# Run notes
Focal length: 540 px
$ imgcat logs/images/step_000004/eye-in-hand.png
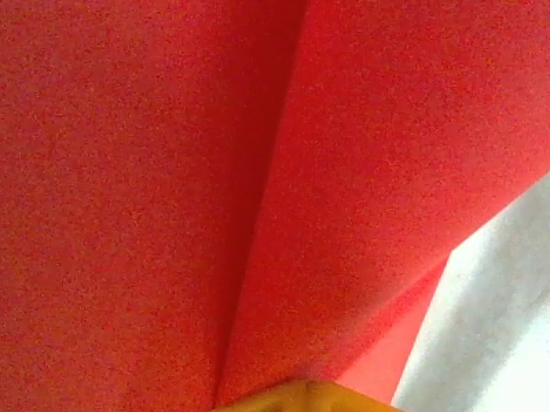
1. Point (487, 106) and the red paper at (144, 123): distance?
~6.6 cm.
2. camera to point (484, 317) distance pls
~15.0 cm.
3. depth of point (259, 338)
~8.4 cm.
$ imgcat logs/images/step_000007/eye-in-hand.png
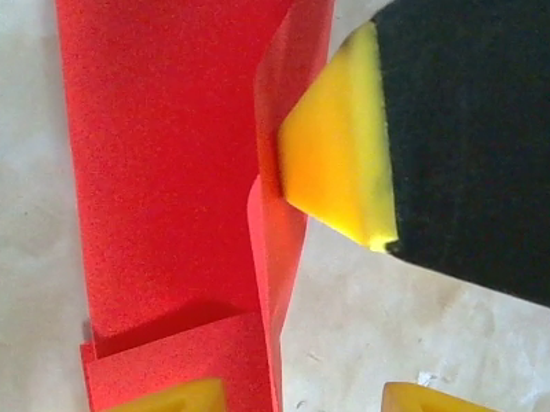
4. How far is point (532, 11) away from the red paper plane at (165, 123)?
~8.3 cm.
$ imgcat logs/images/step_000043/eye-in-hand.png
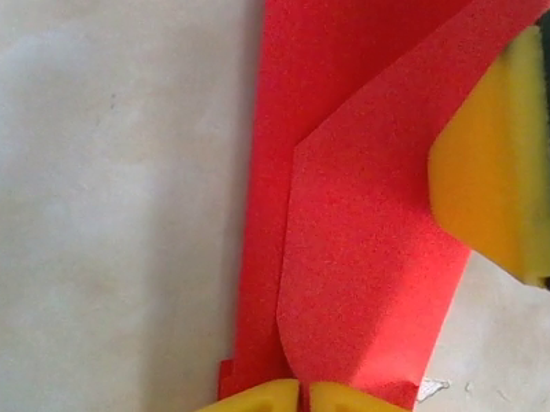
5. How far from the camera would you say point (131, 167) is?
~8.4 cm.
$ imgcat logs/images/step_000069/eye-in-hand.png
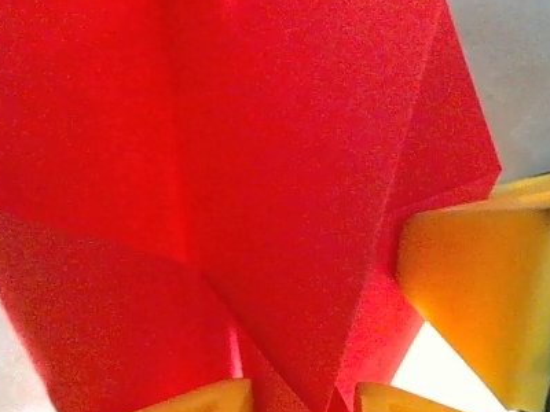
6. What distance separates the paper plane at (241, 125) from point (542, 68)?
~8.0 cm.
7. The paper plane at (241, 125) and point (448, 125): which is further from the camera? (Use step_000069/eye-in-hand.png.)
Point (448, 125).
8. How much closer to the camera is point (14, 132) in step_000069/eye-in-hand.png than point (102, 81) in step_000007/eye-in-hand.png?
2.5 cm.
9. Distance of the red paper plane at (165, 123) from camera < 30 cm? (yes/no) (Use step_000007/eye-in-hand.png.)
Yes.
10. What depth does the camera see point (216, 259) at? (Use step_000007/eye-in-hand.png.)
~13.2 cm.
